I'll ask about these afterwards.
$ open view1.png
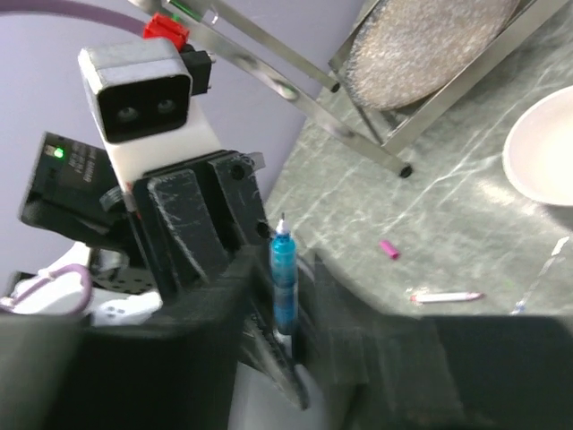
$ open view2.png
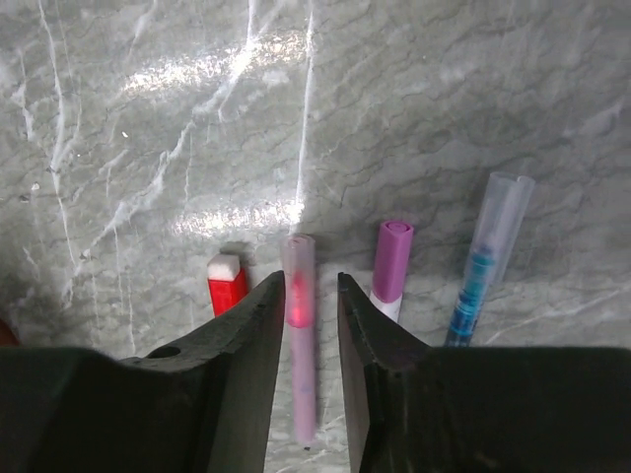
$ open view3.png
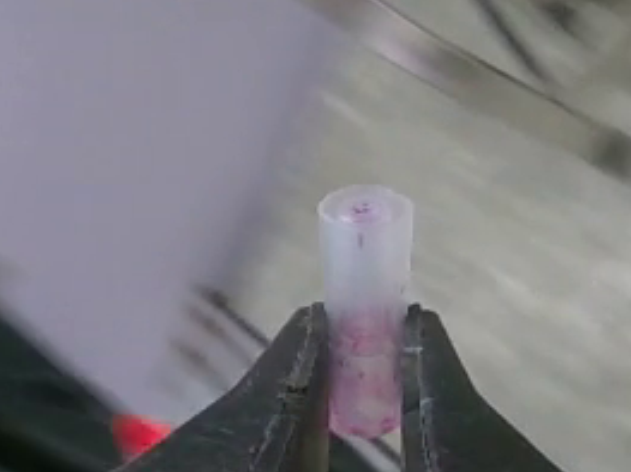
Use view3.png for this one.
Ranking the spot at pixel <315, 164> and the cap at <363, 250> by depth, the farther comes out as the spot at pixel <315, 164>.
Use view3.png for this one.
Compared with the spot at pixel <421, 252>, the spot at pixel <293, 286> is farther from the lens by 9.8 centimetres.
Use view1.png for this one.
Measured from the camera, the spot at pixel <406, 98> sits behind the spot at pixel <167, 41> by 30.7 centimetres.
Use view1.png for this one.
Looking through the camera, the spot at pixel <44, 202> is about 21.4 centimetres away.
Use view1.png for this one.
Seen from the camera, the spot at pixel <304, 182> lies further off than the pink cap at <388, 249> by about 19.0 centimetres.
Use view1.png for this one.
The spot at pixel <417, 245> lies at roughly 47.1 centimetres from the camera.
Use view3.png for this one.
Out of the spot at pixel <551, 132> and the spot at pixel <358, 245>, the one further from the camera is the spot at pixel <551, 132>.
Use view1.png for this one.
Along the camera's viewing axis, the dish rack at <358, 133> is 43.8 centimetres out.
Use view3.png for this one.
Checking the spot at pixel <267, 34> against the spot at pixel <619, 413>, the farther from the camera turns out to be the spot at pixel <267, 34>.
